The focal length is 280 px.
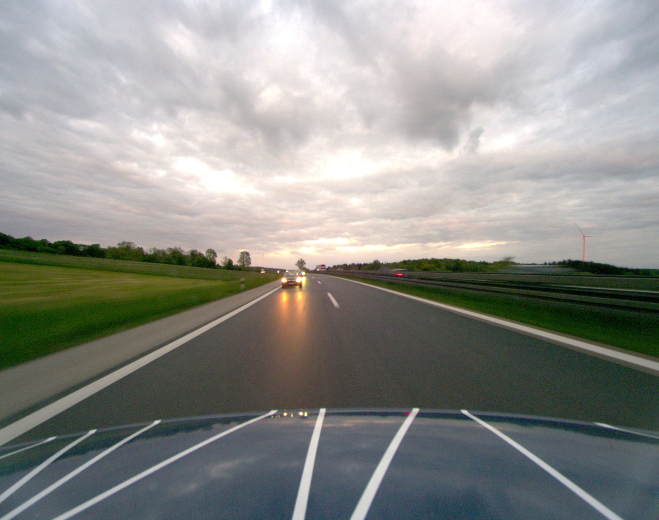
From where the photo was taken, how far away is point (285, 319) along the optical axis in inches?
359

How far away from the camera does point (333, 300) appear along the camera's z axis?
13.9 metres

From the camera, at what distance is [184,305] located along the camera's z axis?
38.5 feet

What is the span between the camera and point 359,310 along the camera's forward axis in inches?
413

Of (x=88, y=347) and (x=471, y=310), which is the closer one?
(x=88, y=347)

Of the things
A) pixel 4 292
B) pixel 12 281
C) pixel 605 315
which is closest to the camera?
pixel 605 315

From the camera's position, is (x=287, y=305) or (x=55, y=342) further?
(x=287, y=305)

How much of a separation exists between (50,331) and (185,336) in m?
3.23

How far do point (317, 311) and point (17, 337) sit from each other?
8.07 meters

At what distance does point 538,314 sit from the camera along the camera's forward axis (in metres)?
7.54

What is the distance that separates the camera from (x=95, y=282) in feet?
74.6

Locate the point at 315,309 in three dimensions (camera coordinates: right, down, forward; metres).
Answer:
(-0.59, 2.04, 11.17)

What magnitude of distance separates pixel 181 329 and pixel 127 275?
32.9 meters

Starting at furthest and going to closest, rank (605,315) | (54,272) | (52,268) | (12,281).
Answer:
(52,268), (54,272), (12,281), (605,315)

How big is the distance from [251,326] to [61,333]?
14.8ft

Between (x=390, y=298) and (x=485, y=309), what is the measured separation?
5184 mm

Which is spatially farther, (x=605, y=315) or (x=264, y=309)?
(x=264, y=309)

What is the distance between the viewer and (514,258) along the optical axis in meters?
34.4

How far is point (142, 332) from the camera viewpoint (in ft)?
25.2

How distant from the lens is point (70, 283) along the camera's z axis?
2067 cm

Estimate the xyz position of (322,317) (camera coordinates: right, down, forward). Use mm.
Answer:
(-243, 1960, 9319)

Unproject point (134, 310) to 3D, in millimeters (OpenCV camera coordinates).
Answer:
(-7277, 1903, 10048)

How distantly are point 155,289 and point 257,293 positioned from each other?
9.63 m
